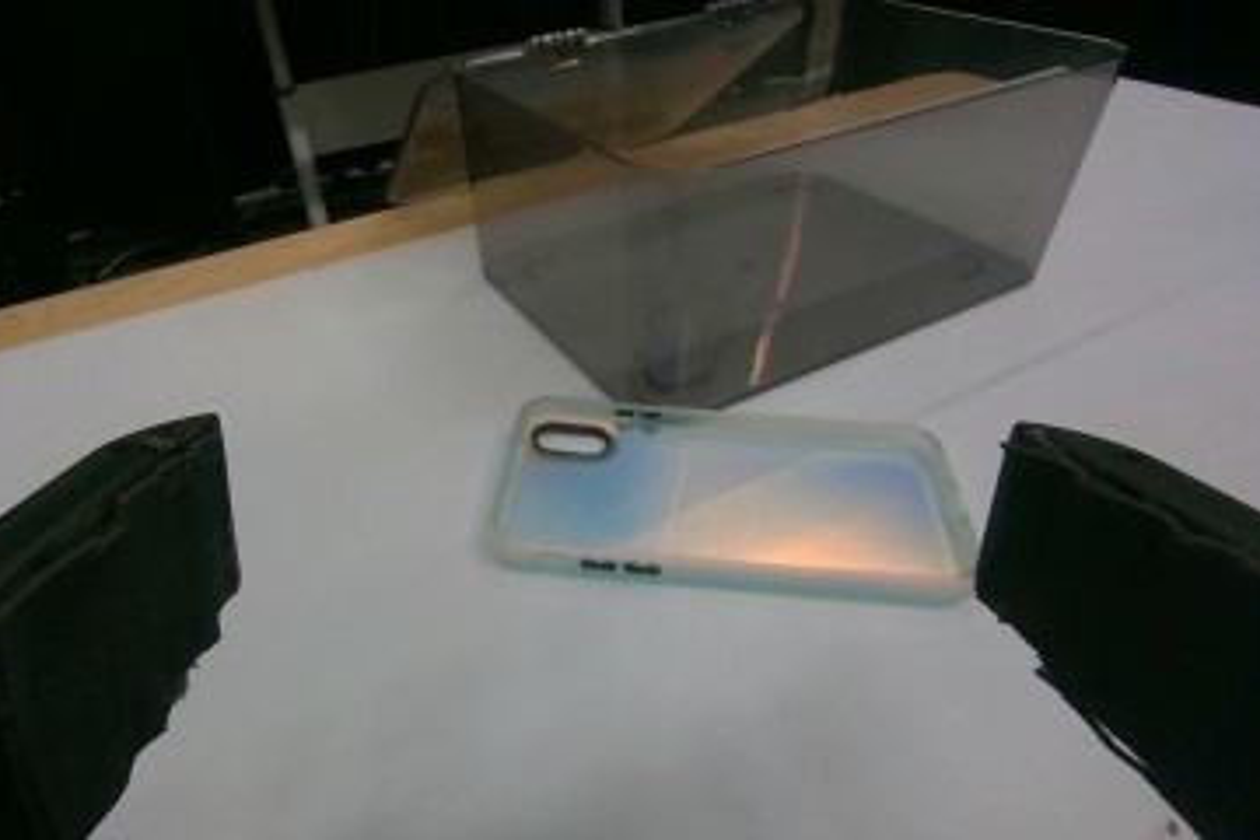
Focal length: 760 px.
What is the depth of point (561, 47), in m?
0.359
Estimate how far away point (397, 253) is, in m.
0.413
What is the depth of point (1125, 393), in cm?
28.6
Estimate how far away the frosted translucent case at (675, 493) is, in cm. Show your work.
Physical size ≈ 15.3 cm
Edge pixels: (501, 480), (965, 517)
Size in the image = √((965 - 501)² + (517 - 480)²) = 465 px
Distance from the camera = focal length · physical size / size in the image = 760 · 15.3 / 465 = 25.0 cm
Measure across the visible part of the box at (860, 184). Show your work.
Physical size ≈ 25.5 cm
Edge pixels: (481, 237), (1084, 154)
Size in the image = √((1084 - 481)² + (237 - 154)²) = 609 px
